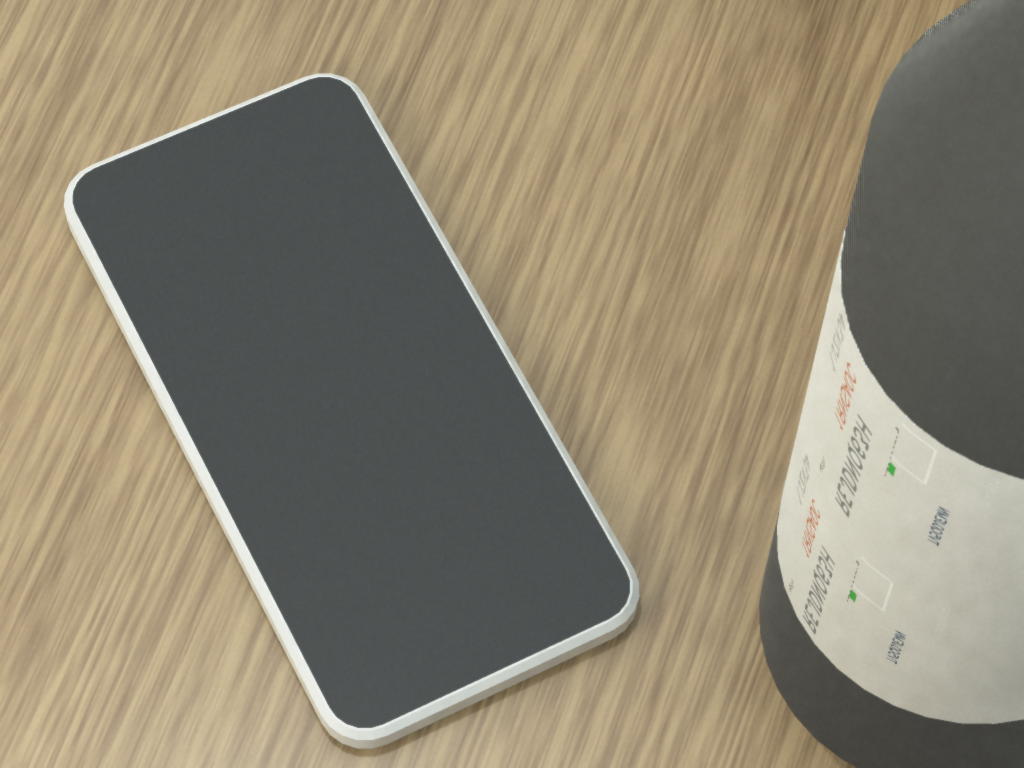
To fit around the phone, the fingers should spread 0.073 meters.
